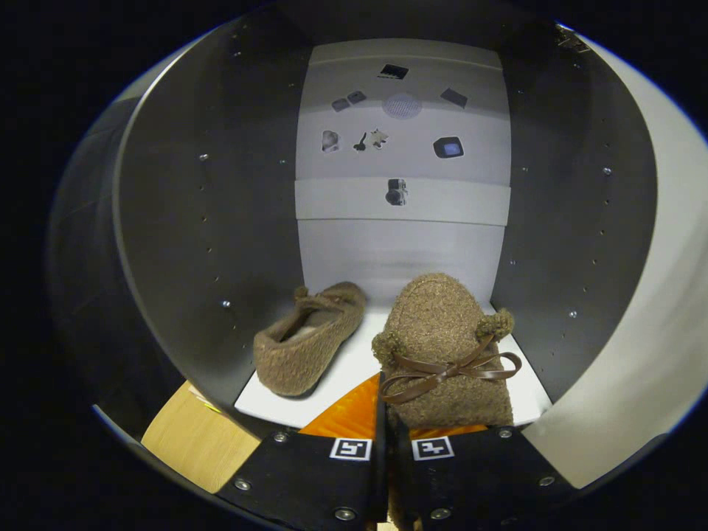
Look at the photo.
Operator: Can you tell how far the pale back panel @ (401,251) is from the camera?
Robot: 0.382 m
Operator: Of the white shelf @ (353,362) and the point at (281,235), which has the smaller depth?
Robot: the white shelf @ (353,362)
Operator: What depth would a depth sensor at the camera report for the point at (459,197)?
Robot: 0.333 m
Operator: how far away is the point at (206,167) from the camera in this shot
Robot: 0.174 m
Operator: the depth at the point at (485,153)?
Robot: 0.298 m
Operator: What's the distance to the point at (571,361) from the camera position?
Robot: 0.144 m
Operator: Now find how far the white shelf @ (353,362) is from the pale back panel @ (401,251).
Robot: 0.211 m
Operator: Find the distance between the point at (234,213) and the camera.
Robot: 0.232 m
